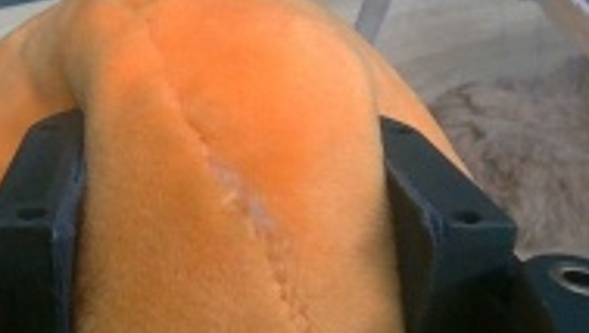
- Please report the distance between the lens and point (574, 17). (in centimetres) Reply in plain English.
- Point (574, 17) lies at roughly 18.3cm from the camera.
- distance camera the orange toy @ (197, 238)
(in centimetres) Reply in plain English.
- The distance from the camera to the orange toy @ (197, 238) is 8.0cm.
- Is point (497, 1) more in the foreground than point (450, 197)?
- Nope.
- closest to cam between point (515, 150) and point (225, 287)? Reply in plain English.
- For point (515, 150) versus point (225, 287), closer to the camera is point (225, 287).
